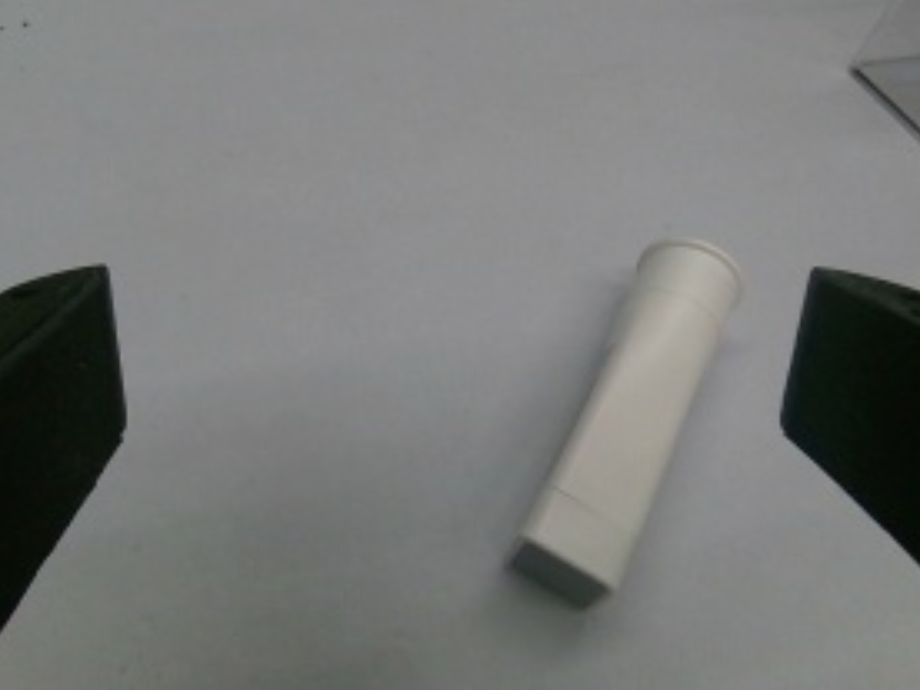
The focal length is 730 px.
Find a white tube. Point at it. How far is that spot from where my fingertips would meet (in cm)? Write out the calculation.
Where the fingertips would meet: at (471, 303), depth ≈ 11.2 cm
White tube: at (628, 418), depth ≈ 15.4 cm
Ahead = object depth - fingertip depth = 15.4 - 11.2 = 4.2 cm
Right of the fingertips ≈ 3.7 cm
Down from the fingertips ≈ 2.5 cm
Total distance = sqrt(ahead^2 + right^2 + down^2) = sqrt(4.2^2 + 3.7^2 + 2.5^2) = 6.1 cm
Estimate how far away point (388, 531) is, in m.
0.156
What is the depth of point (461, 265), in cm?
20.4
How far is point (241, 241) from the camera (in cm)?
20.2
